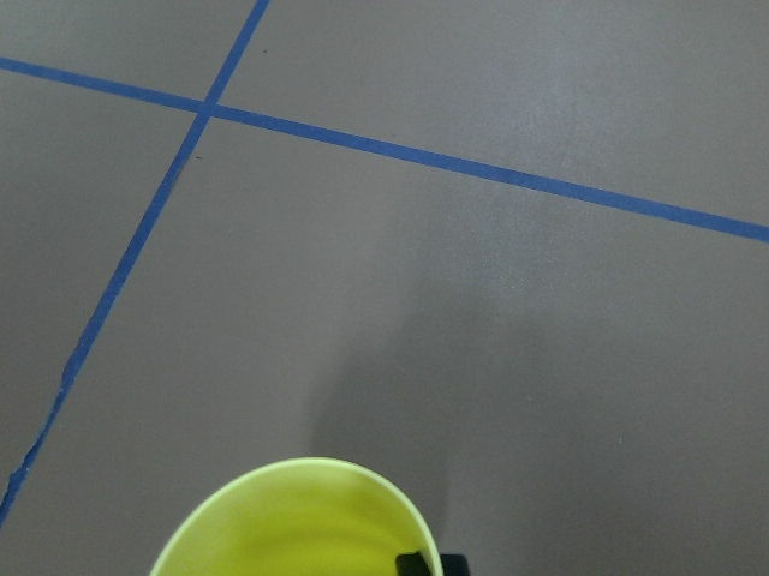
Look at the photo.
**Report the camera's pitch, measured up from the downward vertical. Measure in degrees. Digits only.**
21

